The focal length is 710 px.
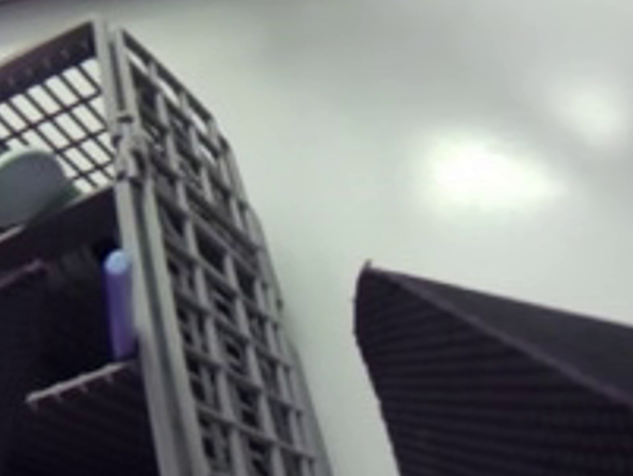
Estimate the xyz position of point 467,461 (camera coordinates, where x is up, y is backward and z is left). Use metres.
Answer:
(-0.026, -0.077, -0.017)

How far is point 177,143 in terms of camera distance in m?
0.20

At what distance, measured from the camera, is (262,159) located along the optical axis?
30.4 centimetres

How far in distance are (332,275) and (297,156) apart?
0.192 ft

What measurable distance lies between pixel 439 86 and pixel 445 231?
6.6 centimetres

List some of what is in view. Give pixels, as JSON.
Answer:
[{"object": "wall", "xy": [209, 272]}]

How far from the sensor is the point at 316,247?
0.28 meters

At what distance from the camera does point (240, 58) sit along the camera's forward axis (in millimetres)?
337

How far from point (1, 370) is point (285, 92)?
247 millimetres

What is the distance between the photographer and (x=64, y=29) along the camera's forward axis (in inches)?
7.84

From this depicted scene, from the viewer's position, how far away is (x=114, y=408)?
0.543 feet

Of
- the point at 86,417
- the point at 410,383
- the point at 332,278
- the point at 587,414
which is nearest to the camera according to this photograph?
the point at 587,414

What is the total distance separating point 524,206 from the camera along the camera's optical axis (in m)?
0.25

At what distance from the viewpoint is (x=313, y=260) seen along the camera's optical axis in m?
0.28

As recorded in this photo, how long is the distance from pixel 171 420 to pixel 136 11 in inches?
12.07

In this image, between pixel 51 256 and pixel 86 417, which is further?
pixel 51 256

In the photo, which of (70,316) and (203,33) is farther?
(203,33)

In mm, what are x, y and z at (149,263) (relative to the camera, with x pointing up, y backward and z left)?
(-6, -158, 37)
